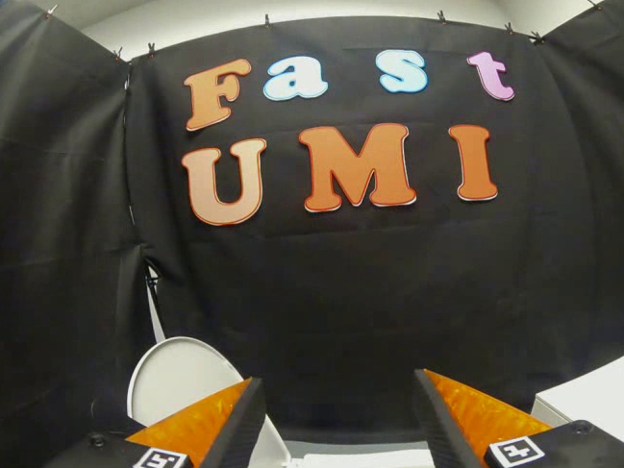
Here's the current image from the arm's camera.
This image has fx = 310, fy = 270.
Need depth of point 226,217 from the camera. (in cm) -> 119.2
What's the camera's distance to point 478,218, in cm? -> 110.9
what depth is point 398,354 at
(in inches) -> 46.7
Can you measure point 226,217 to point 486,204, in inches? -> 40.1
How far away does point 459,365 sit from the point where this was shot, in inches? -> 45.4
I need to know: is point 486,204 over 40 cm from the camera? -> Yes.
